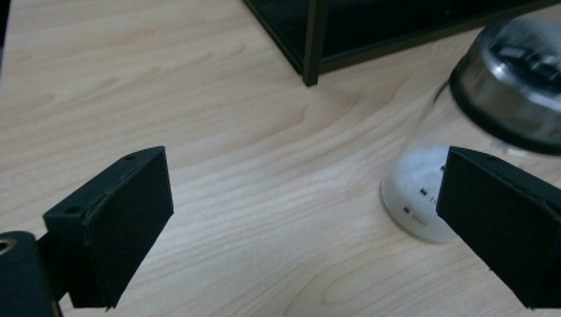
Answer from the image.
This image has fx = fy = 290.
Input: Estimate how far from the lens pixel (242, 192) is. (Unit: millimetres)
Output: 162
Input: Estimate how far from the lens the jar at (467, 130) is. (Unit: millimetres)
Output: 92
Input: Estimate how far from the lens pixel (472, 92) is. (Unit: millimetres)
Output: 88
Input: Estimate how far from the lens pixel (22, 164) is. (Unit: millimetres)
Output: 169
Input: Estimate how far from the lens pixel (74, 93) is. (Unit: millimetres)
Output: 205
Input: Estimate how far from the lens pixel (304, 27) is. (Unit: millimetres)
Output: 236
